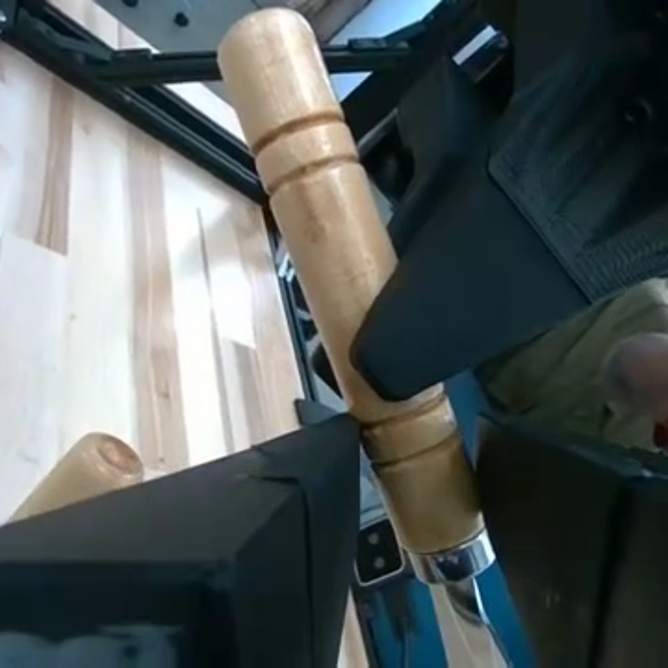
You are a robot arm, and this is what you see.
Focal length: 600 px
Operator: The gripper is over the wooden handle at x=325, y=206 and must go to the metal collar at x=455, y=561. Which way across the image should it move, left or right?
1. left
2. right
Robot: 2
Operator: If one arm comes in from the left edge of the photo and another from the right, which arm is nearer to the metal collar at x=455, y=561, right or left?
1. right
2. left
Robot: 1
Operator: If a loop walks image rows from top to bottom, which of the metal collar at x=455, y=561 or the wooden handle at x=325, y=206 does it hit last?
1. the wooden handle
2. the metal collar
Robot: 2
